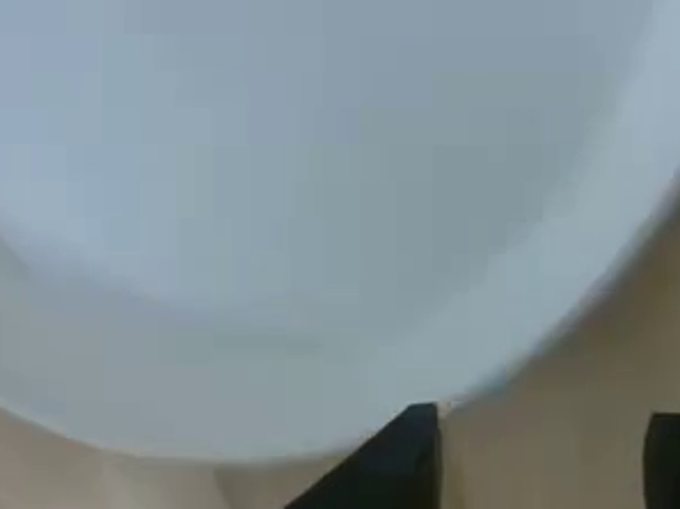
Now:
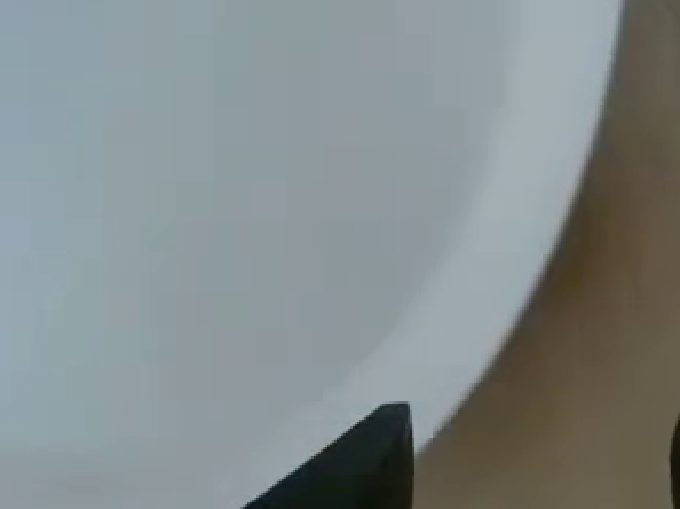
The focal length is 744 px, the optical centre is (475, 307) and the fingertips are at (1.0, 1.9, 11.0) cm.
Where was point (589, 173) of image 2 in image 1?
out of view
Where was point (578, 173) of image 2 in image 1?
out of view
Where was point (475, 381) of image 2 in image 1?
[587, 293]
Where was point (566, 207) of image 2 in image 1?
out of view
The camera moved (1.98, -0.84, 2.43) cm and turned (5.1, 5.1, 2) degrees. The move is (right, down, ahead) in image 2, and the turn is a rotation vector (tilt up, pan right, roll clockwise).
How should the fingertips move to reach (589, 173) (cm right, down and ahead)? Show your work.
Match in image 1: out of view, so can't triangulate
Depth by eye ≈ 15.5 cm
Right of the camera = (x - centre x) * depth / focal length = (589 - 475) * 15.5 / 744 = 2.4 cm
Down from the camera = (y - centre y) * depth / focal length = (173 - 307) * 15.5 / 744 = -2.8 cm
Offset = (right, down, depth) - fingertips = (2.4, -2.8, 15.5) - (1.0, 1.9, 11.0) = (1.4, -4.7, 4.5) cm
If I closed now, would that point be between the fingertips? no
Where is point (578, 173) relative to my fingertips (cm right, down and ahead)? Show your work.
Match in image 1: out of view, so can't triangulate
Depth by eye ≈ 14.8 cm
Right of the camera = (x - centre x) * depth / focal length = (578 - 475) * 14.8 / 744 = 2.0 cm
Down from the camera = (y - centre y) * depth / focal length = (173 - 307) * 14.8 / 744 = -2.7 cm
Offset = (right, down, depth) - fingertips = (2.0, -2.7, 14.8) - (1.0, 1.9, 11.0) = (1.0, -4.6, 3.8) cm
If I closed now, would that point be between the fingertips? no
